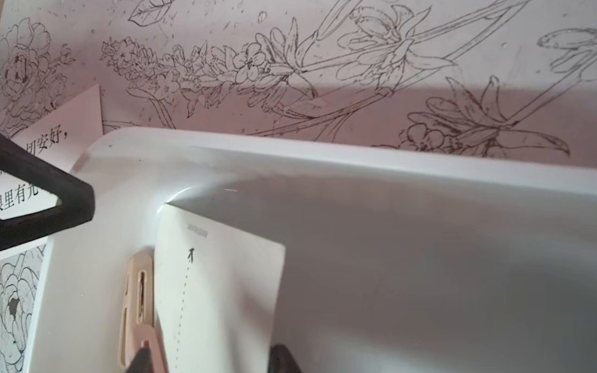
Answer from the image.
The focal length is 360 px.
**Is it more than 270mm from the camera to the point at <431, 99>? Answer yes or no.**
no

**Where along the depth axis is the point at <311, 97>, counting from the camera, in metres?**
0.196

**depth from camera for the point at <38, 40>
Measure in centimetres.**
28.1

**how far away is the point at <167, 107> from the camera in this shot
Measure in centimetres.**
22.5

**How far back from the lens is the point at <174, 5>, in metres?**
0.233

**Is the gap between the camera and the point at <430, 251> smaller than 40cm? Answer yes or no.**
yes

